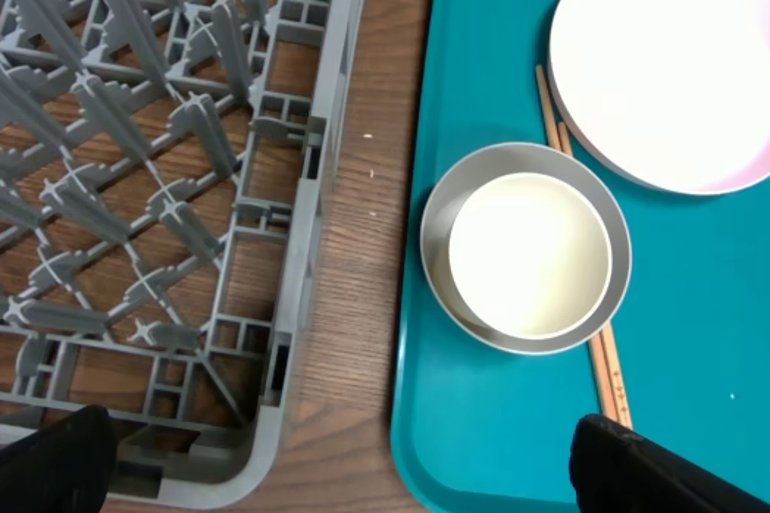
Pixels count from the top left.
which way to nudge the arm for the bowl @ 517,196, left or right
right

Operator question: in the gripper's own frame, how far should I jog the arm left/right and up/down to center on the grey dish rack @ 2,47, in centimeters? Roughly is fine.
21 centimeters left, then 6 centimeters up

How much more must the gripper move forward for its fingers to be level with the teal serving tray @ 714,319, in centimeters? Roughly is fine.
around 20 centimeters

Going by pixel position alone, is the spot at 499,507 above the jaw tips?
no

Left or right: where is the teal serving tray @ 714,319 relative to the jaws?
right

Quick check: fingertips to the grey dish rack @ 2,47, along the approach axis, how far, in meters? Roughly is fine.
around 0.25 meters

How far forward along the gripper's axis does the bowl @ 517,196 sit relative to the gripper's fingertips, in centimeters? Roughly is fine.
around 14 centimeters

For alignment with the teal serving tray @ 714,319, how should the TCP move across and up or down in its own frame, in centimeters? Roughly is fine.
25 centimeters right, then 10 centimeters down

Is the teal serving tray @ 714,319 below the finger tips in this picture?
no

